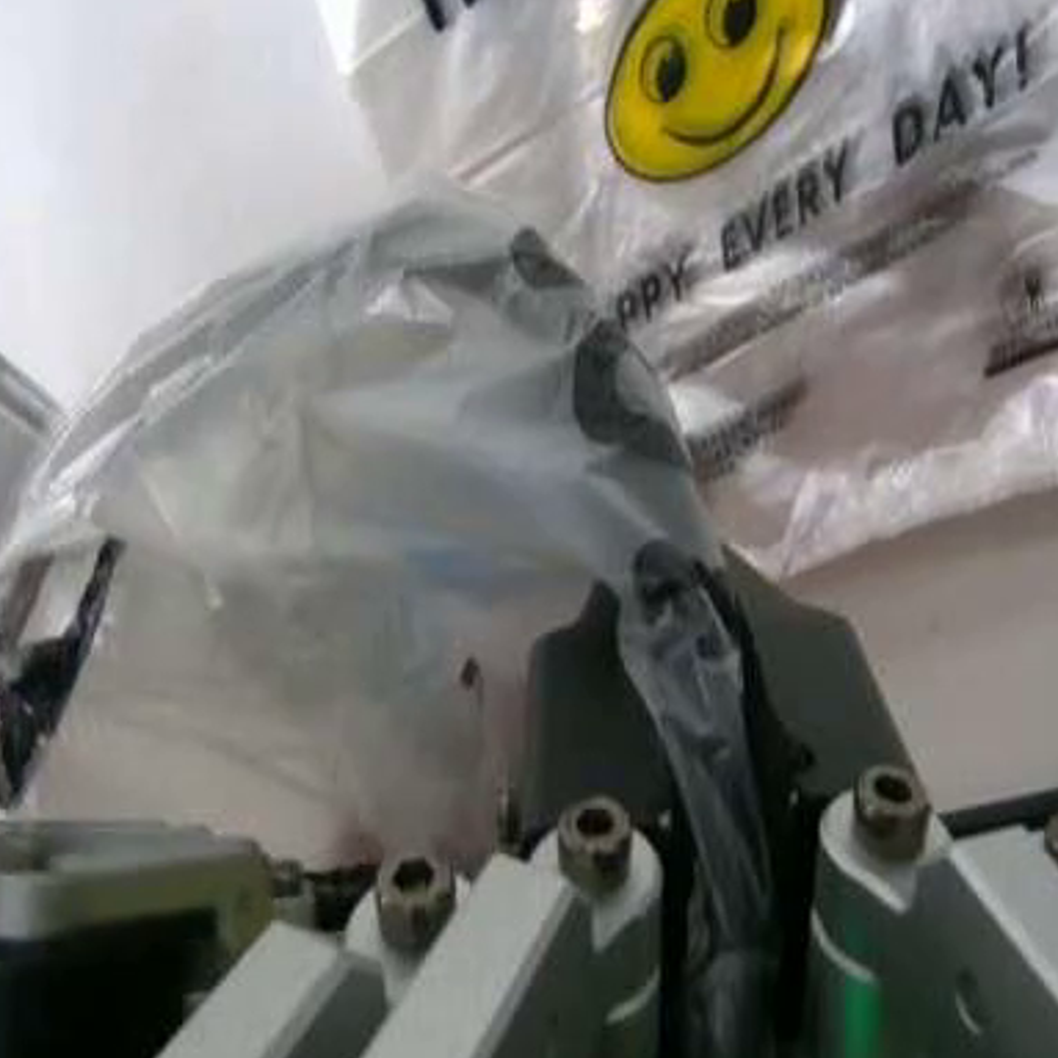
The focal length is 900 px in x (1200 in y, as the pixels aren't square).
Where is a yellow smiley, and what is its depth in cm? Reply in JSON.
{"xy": [719, 51], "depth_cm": 36.7}
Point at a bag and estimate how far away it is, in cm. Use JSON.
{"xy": [915, 200], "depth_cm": 34.2}
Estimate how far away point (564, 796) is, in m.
0.097
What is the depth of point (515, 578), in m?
0.139
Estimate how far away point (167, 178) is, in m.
0.531
